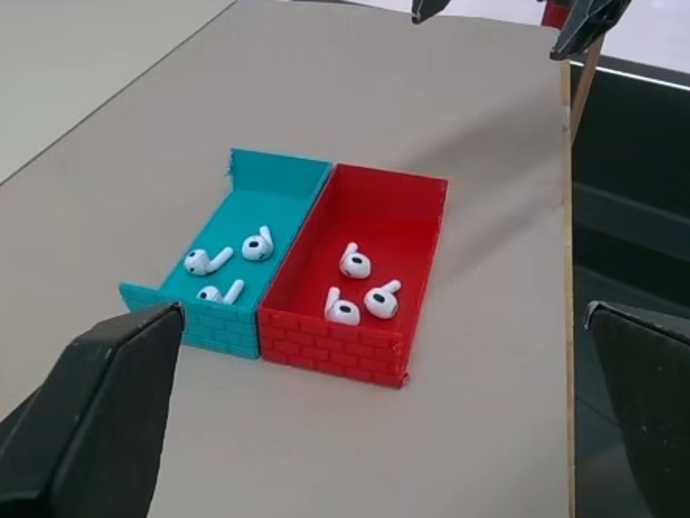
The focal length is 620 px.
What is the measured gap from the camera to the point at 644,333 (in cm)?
8.8

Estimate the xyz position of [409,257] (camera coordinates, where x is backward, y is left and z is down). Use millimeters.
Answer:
(-360, -37, -1)

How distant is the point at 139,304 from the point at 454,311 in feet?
0.535

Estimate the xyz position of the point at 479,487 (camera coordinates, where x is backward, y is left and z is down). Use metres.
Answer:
(-0.245, -0.055, 0.093)

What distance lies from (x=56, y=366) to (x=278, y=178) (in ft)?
1.100

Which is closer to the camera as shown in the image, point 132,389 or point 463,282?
point 132,389

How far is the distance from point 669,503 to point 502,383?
8.38 inches

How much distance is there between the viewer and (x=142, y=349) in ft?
0.261

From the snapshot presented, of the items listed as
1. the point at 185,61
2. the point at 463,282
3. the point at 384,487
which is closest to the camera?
the point at 384,487

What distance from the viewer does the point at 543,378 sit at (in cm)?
29.1

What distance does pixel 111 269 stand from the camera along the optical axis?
34.8cm

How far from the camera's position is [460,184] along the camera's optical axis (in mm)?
424

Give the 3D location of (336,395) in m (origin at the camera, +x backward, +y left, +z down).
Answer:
(-0.279, 0.004, 0.063)

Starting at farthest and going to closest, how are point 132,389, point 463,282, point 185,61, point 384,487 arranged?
point 185,61 → point 463,282 → point 384,487 → point 132,389

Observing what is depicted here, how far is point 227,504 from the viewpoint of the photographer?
0.765ft

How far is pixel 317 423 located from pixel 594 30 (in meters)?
0.213

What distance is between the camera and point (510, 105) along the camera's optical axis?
1.711 ft

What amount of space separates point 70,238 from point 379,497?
0.247 metres

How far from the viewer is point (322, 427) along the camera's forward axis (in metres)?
0.265

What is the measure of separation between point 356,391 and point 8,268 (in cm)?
21.7

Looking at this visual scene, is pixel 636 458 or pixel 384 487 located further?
pixel 384 487

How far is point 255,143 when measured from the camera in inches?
18.40

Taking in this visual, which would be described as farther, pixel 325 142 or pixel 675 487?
pixel 325 142
